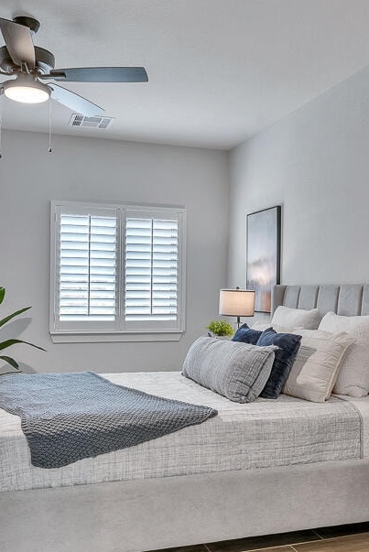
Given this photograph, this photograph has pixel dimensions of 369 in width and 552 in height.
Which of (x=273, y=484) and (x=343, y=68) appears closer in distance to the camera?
(x=273, y=484)

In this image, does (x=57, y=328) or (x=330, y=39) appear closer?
(x=330, y=39)

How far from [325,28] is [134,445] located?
2.55 meters

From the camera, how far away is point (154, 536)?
105 inches

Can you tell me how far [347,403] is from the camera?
320 centimetres

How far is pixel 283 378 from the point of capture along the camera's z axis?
3.30m

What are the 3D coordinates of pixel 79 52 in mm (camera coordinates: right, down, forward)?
(-678, -1439, 3793)

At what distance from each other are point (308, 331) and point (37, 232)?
3203 mm

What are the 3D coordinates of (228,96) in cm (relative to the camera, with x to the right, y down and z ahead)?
(34, -140, 457)

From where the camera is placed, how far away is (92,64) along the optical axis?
3.99m

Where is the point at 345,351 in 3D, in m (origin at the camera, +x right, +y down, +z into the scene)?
(0.94, 0.44, 3.36)

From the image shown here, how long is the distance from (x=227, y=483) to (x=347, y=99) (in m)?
2.79

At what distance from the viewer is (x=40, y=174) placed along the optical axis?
5783mm

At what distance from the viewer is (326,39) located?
353 cm

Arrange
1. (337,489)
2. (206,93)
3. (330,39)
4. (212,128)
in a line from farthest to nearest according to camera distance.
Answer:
(212,128) > (206,93) > (330,39) > (337,489)

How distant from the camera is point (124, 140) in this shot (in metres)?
6.01

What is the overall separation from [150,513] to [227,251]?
402cm

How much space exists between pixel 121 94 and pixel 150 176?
5.34 feet

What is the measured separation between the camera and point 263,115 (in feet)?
16.6

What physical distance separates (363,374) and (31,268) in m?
3.54

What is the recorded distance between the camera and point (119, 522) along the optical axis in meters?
2.61

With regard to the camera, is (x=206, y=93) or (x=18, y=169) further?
(x=18, y=169)

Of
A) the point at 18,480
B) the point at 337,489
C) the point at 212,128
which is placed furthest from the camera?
the point at 212,128
